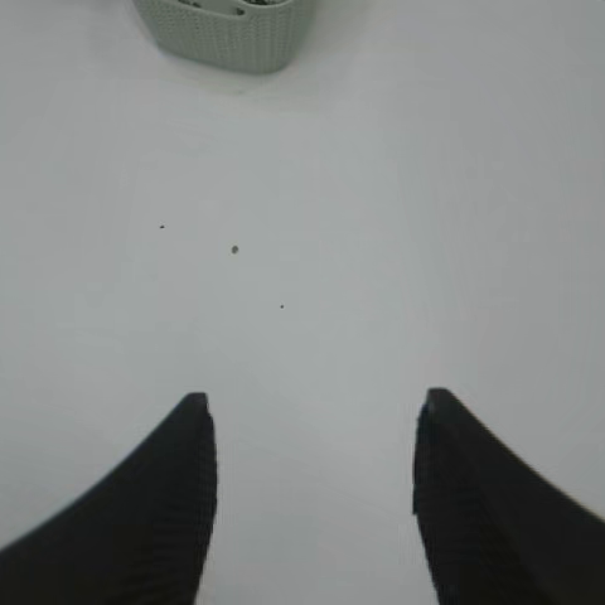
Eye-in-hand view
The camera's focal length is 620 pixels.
Query: Measure the gap from the fingertips to the basket at (x=253, y=37). Measure in m. Format: JSON
Result: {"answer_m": 0.418}
